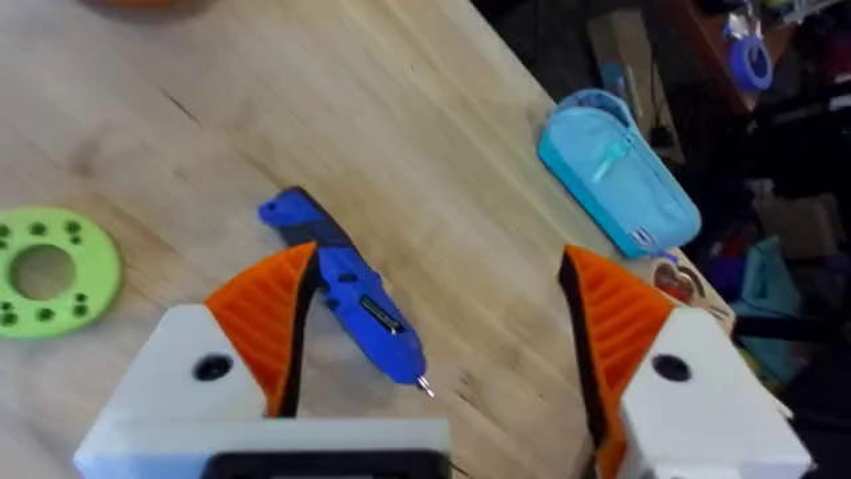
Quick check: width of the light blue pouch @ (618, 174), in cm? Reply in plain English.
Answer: The light blue pouch @ (618, 174) has a width of 10.6 cm.
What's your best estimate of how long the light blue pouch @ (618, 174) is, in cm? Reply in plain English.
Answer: The length of the light blue pouch @ (618, 174) is about 23.9 cm.
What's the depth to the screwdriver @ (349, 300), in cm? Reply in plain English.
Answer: From the look of it, the screwdriver @ (349, 300) is 41.8 cm from the camera.
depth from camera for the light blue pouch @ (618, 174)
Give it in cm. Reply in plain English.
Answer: Looking through the camera, the light blue pouch @ (618, 174) is about 57.6 cm away.
